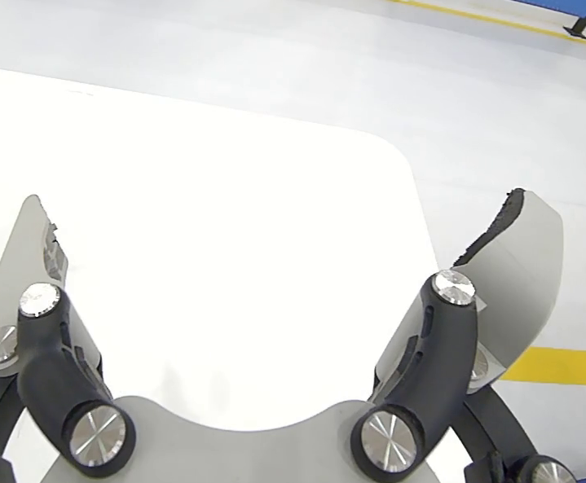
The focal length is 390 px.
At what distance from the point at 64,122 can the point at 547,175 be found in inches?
70.93

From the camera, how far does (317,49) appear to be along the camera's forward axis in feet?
5.898

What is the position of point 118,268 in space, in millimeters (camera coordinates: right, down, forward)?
(-136, 21, 297)

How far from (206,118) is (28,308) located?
358 millimetres

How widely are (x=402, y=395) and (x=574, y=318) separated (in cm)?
145.5

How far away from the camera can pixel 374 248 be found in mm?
358

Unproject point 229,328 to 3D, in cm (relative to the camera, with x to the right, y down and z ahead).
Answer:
(-4.9, 6.2, 29.2)

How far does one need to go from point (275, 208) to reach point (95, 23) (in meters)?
1.714

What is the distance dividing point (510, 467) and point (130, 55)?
172.9 cm

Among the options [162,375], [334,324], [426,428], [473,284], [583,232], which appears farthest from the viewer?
[583,232]

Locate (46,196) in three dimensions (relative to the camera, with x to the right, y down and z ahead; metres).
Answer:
(-0.213, -0.036, 0.316)

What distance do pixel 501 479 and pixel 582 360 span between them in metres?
1.387

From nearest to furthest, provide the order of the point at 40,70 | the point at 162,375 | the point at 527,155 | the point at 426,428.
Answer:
the point at 426,428 → the point at 162,375 → the point at 40,70 → the point at 527,155

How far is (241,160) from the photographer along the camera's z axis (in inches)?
15.15

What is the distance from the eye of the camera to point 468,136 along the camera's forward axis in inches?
65.46

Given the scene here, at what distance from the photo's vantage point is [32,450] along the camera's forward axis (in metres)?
0.228

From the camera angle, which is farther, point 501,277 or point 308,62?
point 308,62

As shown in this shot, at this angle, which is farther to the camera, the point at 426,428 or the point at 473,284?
the point at 473,284

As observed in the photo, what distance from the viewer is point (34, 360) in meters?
0.076

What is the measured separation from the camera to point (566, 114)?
196.8 centimetres

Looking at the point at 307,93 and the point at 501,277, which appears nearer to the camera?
the point at 501,277

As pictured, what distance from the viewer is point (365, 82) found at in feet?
5.648

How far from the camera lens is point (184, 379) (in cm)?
26.7
